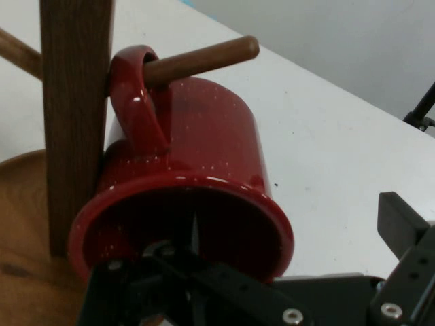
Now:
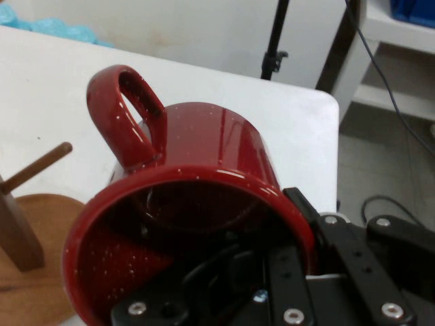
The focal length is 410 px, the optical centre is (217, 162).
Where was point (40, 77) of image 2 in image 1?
[160, 39]
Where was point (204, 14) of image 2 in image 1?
[330, 63]
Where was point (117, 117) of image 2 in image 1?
moved
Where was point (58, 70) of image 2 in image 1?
[183, 40]
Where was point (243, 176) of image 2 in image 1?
moved
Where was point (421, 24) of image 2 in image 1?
out of view
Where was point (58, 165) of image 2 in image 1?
hidden
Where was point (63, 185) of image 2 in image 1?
hidden
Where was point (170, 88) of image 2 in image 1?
[309, 102]
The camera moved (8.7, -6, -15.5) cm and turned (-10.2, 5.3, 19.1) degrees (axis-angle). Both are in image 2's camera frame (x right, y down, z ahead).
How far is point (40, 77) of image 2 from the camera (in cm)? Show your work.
In image 1: (160, 39)
Lens distortion: small
Without the rotation = (160, 39) rotated by (10.2, -5.3, -19.1) degrees = (62, -13)
Disparity in y = -13 - 77 = -90 px
Pixels from centre = -13 - 162 = -175 px
Depth = (focal length * move down - pixels from centre * move ahead) / disparity = (410 * (-6) - (-175) * (-15.5)) / (-90) = (-2460 - 2712.5) / (-90) = -5172.5 / (-90) = 57.5 cm
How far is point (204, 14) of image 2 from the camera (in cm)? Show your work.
In image 1: (330, 63)
Lens distortion: small
Without the rotation = (330, 63) rotated by (10.2, -5.3, -19.1) degrees = (244, -43)
Disparity in y = -43 - 14 = -57 px
Pixels from centre = -43 - 162 = -205 px
Depth = (focal length * move down - pixels from centre * move ahead) / disparity = (410 * (-6) - (-205) * (-15.5)) / (-57) = (-2460 - 3177.5) / (-57) = -5637.5 / (-57) = 98.9 cm
